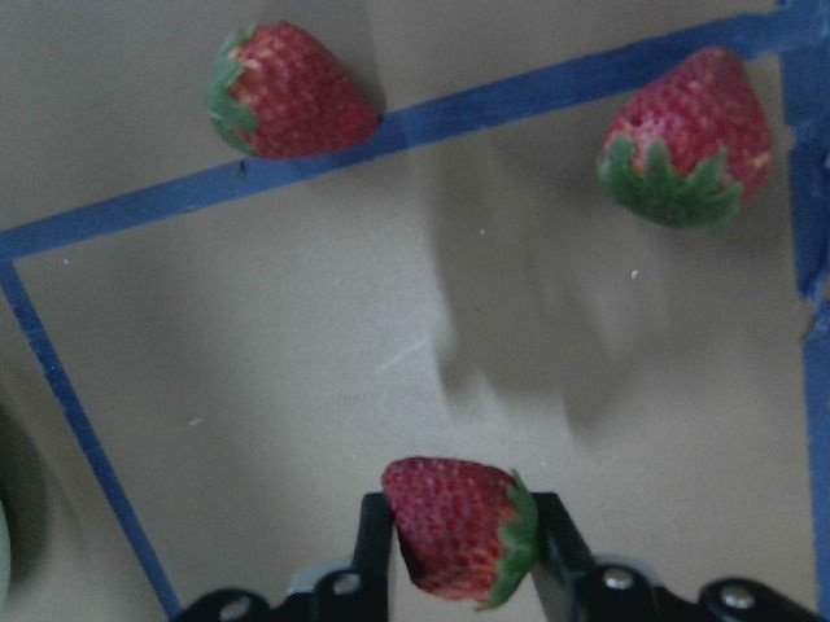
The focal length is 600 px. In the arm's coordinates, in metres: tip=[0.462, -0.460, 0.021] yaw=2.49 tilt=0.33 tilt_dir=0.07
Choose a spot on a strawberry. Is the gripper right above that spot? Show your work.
Strawberry: pixel (454, 522)
Where the gripper would land: (462, 529)
Offset right in the picture ~ 0.003 m
Offset up in the picture ~ 0.022 m
Picture right, in the arm's axes = (cos(yaw), sin(yaw)) = (cos(2.49), sin(2.49)) = (-0.795, 0.606)
Picture up, in the arm's axes = (-sin(yaw), cos(yaw)) = (-0.606, -0.795)
Move = offset right * picture right + offset up * picture up = 0.003 * (-0.795, 0.606) + 0.022 * (-0.606, -0.795) = (-0.016, -0.016) m
Goal = tip + move = (0.462, -0.460) + (-0.016, -0.016) = (0.446, -0.476) m
Distance to move = sqrt((-0.016)**2 + (-0.016)**2) = 0.023 m
Lined up (within 0.02 m)? 0.023 >= 0.02, so no
